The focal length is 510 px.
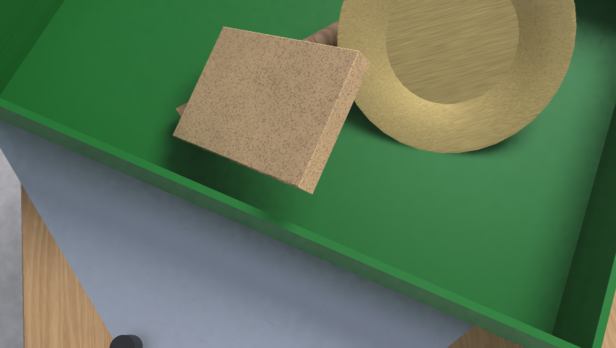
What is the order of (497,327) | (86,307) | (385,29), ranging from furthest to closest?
1. (385,29)
2. (86,307)
3. (497,327)

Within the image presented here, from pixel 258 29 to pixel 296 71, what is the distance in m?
0.149

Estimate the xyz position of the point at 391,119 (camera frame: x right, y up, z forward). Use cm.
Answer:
(8.4, 5.5, 51.6)

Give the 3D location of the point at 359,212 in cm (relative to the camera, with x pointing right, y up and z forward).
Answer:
(5.0, -3.8, 49.8)

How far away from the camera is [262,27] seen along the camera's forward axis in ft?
1.827

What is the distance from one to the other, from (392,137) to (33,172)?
0.358 m

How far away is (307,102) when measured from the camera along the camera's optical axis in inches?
16.34

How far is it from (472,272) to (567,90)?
224 mm

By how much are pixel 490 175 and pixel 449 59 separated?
0.402ft

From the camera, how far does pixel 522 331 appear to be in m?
0.398

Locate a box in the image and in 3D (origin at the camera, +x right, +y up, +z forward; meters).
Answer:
[272, 104], at (-0.030, 0.059, 0.435)

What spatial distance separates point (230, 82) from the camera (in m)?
0.470

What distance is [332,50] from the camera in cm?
41.8

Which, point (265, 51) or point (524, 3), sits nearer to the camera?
point (265, 51)

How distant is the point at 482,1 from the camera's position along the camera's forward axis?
49.6cm

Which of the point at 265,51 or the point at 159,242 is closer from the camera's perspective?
the point at 265,51

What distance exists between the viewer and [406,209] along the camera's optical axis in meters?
0.500

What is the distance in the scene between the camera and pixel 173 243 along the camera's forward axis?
0.489 meters
